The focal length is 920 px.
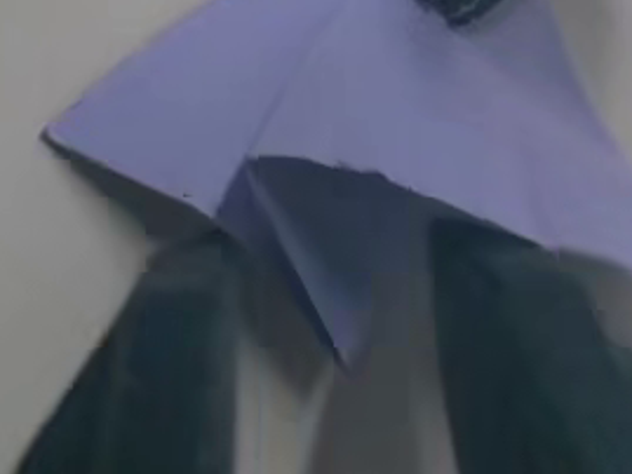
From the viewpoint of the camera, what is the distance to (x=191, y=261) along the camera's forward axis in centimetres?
9.3

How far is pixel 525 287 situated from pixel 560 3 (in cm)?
12.1

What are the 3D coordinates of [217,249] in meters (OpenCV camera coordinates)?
(-0.010, 0.001, 0.095)

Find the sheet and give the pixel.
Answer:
(447, 125)

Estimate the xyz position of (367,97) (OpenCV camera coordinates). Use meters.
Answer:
(0.007, -0.018, 0.117)

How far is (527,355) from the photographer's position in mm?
77

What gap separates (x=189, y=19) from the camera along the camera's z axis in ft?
0.380

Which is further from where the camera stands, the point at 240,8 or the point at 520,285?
the point at 240,8

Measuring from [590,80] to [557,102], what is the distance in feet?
0.052

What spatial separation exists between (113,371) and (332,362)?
0.030 meters

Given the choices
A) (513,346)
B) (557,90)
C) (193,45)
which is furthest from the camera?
(557,90)

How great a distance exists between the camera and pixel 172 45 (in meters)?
0.112

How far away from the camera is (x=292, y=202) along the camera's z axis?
10.2 cm

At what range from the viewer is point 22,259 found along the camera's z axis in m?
0.091

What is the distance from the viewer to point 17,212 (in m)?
0.093

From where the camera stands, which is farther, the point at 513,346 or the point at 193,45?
the point at 193,45

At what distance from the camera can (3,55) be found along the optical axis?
101 millimetres
